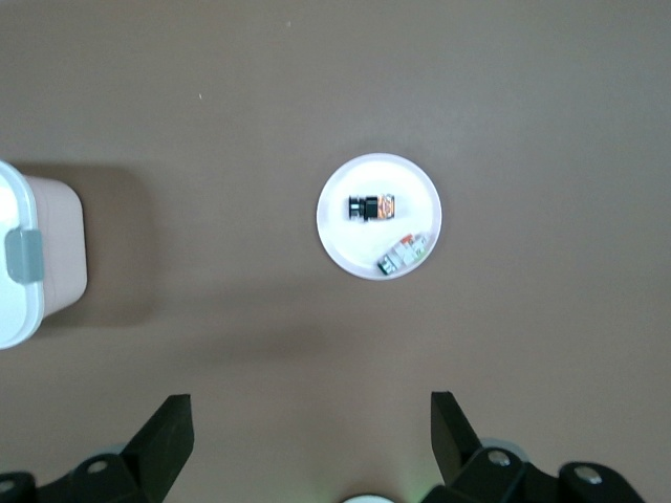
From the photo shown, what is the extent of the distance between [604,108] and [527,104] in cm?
11.1

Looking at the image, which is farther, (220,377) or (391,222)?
(220,377)

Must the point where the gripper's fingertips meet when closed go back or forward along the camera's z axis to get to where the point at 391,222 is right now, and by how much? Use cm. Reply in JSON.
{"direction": "forward", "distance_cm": 45.0}

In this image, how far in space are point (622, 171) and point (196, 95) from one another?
25.37 inches

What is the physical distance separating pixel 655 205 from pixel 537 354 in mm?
283

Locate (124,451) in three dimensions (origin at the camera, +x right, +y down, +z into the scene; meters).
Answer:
(-0.060, 0.056, 0.113)

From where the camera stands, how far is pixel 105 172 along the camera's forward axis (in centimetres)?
62.6

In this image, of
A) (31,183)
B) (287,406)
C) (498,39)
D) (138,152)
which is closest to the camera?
(31,183)

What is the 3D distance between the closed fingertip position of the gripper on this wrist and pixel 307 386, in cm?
51.8

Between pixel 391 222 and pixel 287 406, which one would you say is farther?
pixel 287 406

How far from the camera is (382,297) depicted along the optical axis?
2.077 feet

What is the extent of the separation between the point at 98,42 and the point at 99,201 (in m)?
0.24

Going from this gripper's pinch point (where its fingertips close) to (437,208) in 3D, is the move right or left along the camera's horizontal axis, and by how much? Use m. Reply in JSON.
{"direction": "right", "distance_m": 0.158}

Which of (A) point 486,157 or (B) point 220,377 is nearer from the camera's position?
(A) point 486,157

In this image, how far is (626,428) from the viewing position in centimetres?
64.4

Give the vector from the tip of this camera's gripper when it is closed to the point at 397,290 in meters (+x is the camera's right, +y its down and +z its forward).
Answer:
(0.104, -0.001, 0.467)

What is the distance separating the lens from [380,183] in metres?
0.61

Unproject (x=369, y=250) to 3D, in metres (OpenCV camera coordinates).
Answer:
(0.048, -0.003, 0.621)

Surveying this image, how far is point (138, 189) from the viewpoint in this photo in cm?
62.8

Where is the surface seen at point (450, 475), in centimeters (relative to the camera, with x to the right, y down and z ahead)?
(3.4, 6.7, 12.1)

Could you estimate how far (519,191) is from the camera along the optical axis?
1.985 feet

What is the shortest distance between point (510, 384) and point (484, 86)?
0.46 metres

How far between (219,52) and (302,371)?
0.51 metres

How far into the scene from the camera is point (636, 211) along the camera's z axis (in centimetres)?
60.2

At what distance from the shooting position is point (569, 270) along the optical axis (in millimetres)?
617

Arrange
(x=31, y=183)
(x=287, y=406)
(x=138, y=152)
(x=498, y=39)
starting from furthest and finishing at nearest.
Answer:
(x=287, y=406)
(x=138, y=152)
(x=498, y=39)
(x=31, y=183)

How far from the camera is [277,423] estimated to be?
66.6cm
